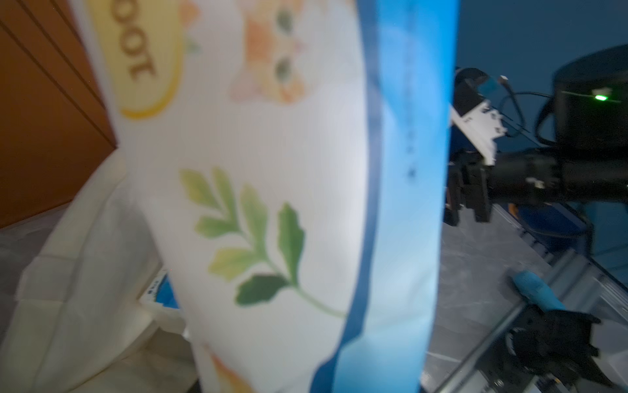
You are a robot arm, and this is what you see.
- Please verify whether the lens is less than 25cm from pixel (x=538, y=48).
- No
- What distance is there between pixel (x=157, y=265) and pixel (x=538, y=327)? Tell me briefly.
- Just about 73cm.
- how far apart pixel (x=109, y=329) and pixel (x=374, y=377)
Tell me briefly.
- Estimated: 35cm.
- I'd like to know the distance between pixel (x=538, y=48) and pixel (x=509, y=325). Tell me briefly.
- I'd say 59cm.
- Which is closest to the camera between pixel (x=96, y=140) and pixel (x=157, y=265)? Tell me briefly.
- Pixel (x=157, y=265), it seems.
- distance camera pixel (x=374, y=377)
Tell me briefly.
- Roughly 6cm from the viewpoint.
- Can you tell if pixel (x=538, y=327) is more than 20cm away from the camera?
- Yes
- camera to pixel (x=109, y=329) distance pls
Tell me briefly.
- 27cm.
